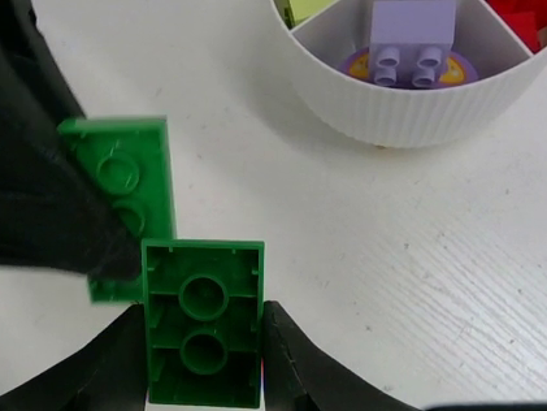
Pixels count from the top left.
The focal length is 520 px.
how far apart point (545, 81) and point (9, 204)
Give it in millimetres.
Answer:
I'd say 301 millimetres.
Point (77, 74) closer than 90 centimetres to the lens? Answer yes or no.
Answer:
yes
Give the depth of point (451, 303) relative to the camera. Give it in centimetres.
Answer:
Depth: 29.5 centimetres.
